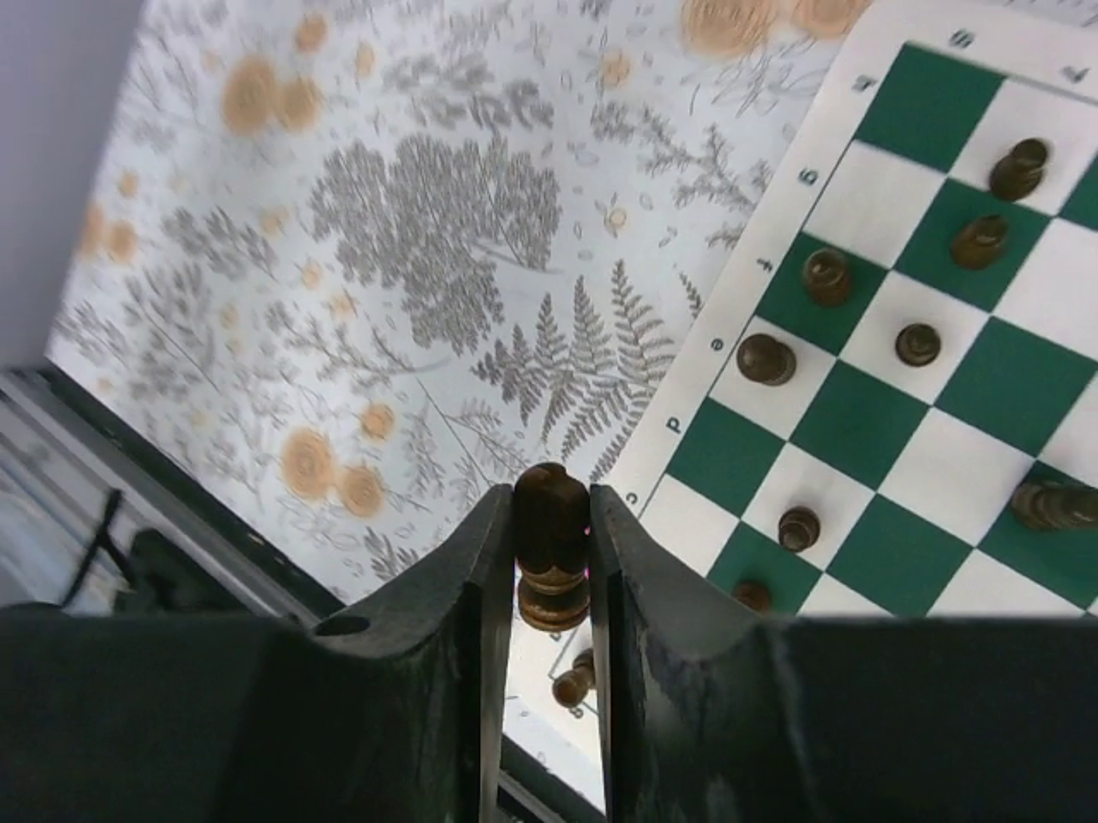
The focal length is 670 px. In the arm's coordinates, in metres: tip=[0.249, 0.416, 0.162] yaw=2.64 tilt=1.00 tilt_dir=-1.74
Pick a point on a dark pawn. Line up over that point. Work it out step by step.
Dark pawn: pixel (767, 360)
Going straight down, the gripper lands at: (547, 506)
Error right in the image ~ 0.032 m
Error up in the image ~ 0.041 m
Image right, in the arm's axes = (cos(yaw), sin(yaw)) = (cos(2.64), sin(2.64)) = (-0.877, 0.481)
Image up, in the arm's axes = (-sin(yaw), cos(yaw)) = (-0.481, -0.877)
Move = error right * image right + error up * image up = 0.032 * (-0.877, 0.481) + 0.041 * (-0.481, -0.877) = (-0.048, -0.021) m
Goal = tip + move = (0.249, 0.416) + (-0.048, -0.021) = (0.201, 0.395) m
Distance to move = sqrt((-0.048)**2 + (-0.021)**2) = 0.052 m
Already lined up (within 0.02 m)? 0.052 >= 0.02, so no
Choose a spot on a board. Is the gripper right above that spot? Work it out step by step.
Board: pixel (910, 458)
Going straight down, the gripper lands at: (547, 506)
Error right in the image ~ 0.074 m
Error up in the image ~ 0.009 m
Image right, in the arm's axes = (cos(yaw), sin(yaw)) = (cos(2.64), sin(2.64)) = (-0.877, 0.481)
Image up, in the arm's axes = (-sin(yaw), cos(yaw)) = (-0.481, -0.877)
Move = error right * image right + error up * image up = 0.074 * (-0.877, 0.481) + 0.009 * (-0.481, -0.877) = (-0.069, 0.028) m
Goal = tip + move = (0.249, 0.416) + (-0.069, 0.028) = (0.180, 0.444) m
Distance to move = sqrt((-0.069)**2 + 0.028**2) = 0.074 m
Lined up (within 0.02 m)? 0.074 >= 0.02, so no
